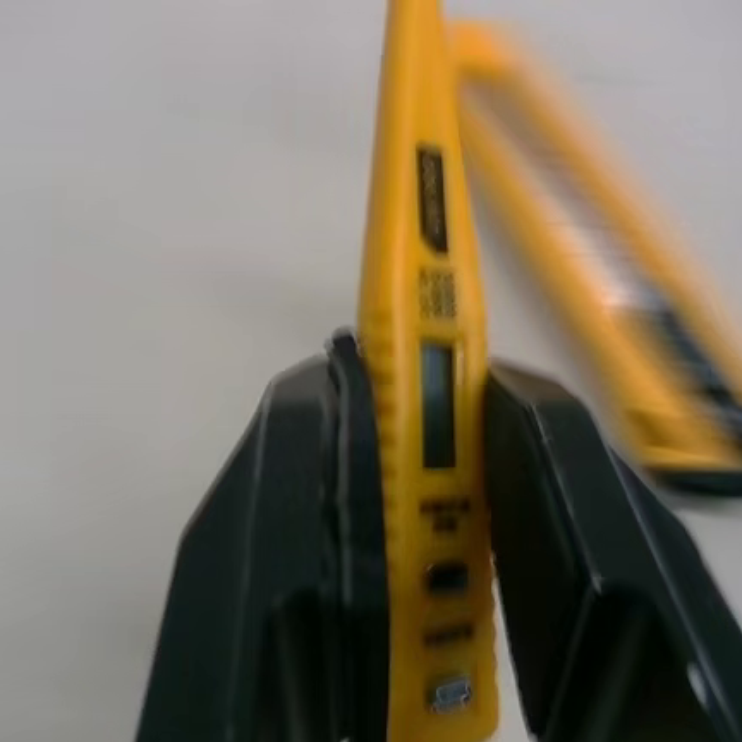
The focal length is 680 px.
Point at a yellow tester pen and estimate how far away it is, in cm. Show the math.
Location: (421, 304)
Edges: (371, 381), (486, 374)
Size in pixels = √((486 − 371)² + (381 − 374)²) = 115 px
True size ≈ 1.6 cm
Depth = focal length × true size ÷ size in pixels = 680 × 1.6 ÷ 115 = 9.5 cm
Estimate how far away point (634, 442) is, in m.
0.144
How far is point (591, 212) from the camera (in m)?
0.156
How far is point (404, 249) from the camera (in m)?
0.088
